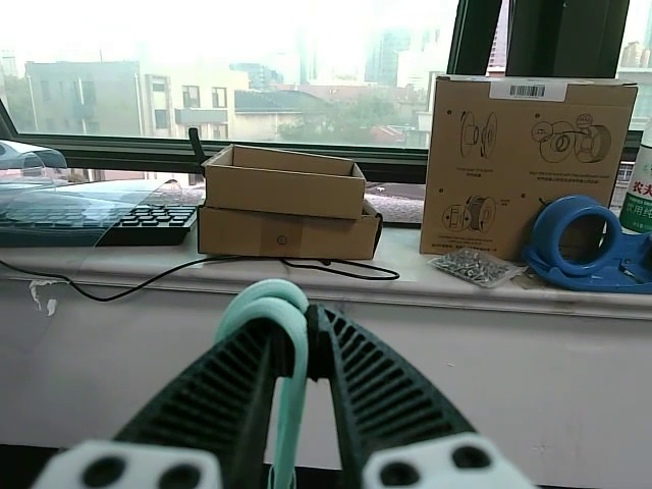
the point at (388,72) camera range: 80 cm
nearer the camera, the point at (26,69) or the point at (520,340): the point at (520,340)
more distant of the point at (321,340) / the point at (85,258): the point at (85,258)
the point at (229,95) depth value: 82 cm
